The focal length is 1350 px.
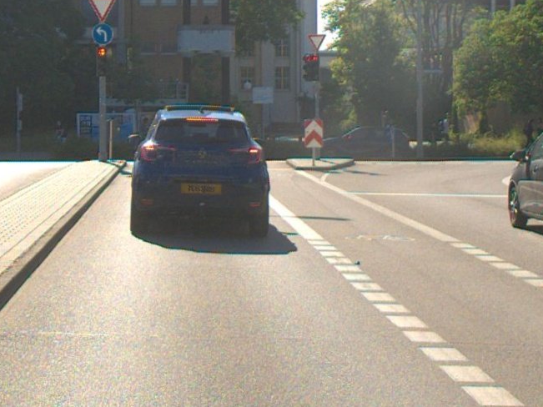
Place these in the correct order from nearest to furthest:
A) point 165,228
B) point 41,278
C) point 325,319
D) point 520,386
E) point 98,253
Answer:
point 520,386 → point 325,319 → point 41,278 → point 98,253 → point 165,228

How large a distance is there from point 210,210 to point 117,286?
4.66 metres

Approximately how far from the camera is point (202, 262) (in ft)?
46.2

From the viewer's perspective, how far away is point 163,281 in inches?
490

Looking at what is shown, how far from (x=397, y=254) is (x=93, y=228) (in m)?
4.44

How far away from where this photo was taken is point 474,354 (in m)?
9.12

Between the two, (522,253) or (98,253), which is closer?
(98,253)

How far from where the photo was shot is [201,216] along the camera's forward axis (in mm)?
16845

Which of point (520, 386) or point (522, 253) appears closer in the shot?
point (520, 386)

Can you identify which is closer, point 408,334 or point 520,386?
point 520,386

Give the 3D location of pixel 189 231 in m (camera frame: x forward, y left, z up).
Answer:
(17.77, 1.08, -0.35)

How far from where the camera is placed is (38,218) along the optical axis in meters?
17.6

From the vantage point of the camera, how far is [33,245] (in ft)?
46.5

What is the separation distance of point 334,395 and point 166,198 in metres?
9.04

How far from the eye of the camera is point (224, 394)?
762 cm

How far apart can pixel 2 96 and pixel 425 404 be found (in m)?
70.6

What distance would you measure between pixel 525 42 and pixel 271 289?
2268 inches

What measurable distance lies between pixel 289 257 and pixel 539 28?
5651 cm

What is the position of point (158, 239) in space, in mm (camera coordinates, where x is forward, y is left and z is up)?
(16469, 1389, -424)

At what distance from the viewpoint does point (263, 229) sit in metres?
17.1

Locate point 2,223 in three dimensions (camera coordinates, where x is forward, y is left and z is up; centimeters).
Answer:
(1672, 336, -24)

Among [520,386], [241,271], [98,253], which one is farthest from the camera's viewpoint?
[98,253]

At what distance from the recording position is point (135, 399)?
24.5ft
